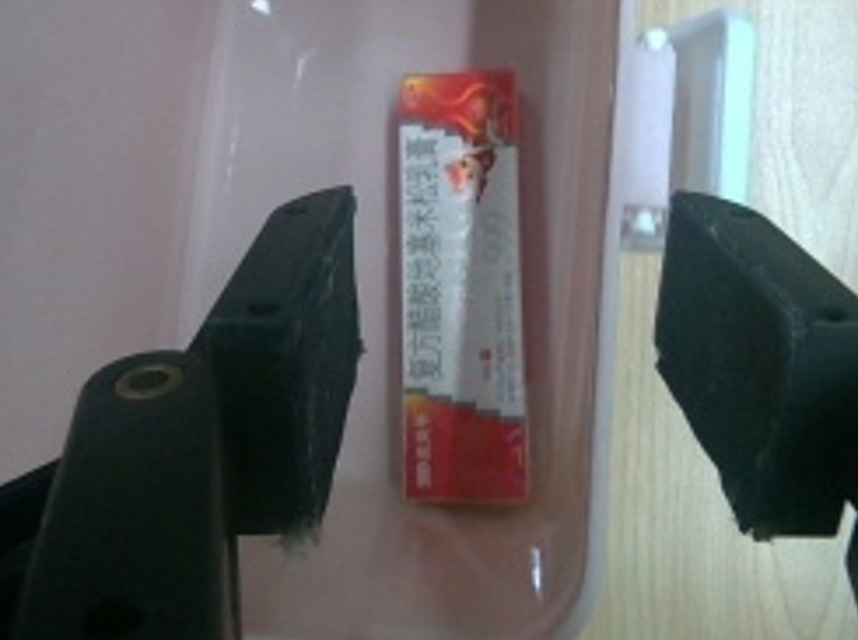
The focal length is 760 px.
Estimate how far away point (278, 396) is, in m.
0.078
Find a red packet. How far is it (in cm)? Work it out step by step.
Position in the image: (460, 106)
Endpoints: (459, 75), (466, 502)
Apparent size = √((466 − 459)² + (502 − 75)²) = 427 px
Actual size ≈ 14.1 cm
Depth = focal length × actual size / apparent size = 760 × 14.1 / 427 = 25.1 cm
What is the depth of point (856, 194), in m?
0.263
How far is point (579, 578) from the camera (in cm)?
13.9
